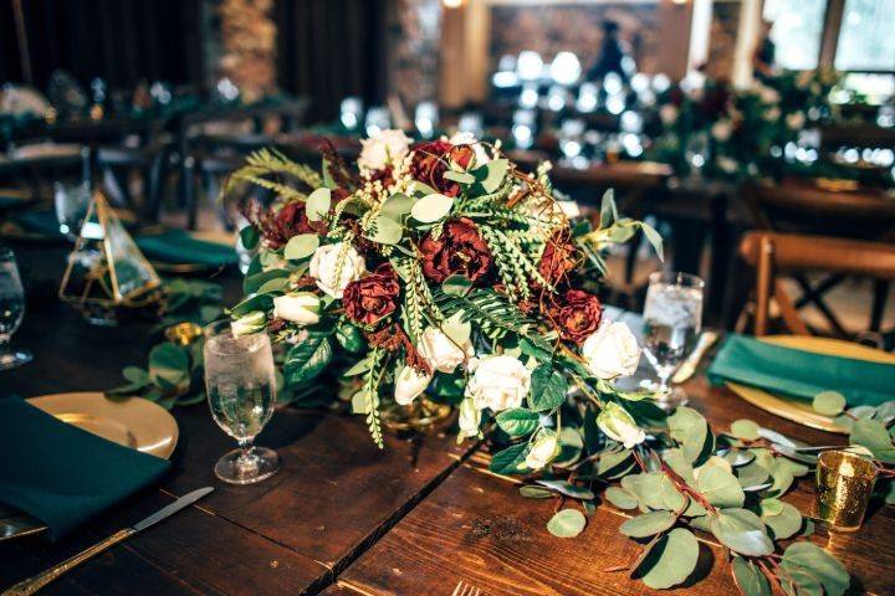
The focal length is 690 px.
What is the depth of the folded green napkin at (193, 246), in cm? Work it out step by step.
Edge pixels: (137, 243), (235, 251)
Actual size ≈ 23.7 cm
Apparent size = √((235 − 137)² + (251 − 243)²) = 98 px
Depth = focal length × actual size / apparent size = 690 × 23.7 / 98 = 166.9 cm
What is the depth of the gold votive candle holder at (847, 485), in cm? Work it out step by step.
Edge pixels: (846, 451), (846, 531)
Actual size ≈ 8.9 cm
Apparent size = 531 − 451 = 80 px
Depth = focal length × actual size / apparent size = 690 × 8.9 / 80 = 76.8 cm
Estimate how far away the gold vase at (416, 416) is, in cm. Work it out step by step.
Edge pixels: (380, 415), (452, 413)
Actual size ≈ 9.9 cm
Apparent size = √((452 − 380)² + (415 − 413)²) = 72 px
Depth = focal length × actual size / apparent size = 690 × 9.9 / 72 = 94.9 cm
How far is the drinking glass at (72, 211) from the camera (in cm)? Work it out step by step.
Edge pixels: (74, 185), (71, 240)
Actual size ≈ 14.0 cm
Apparent size = √((74 − 71)² + (240 − 185)²) = 55 px
Depth = focal length × actual size / apparent size = 690 × 14.0 / 55 = 175.6 cm
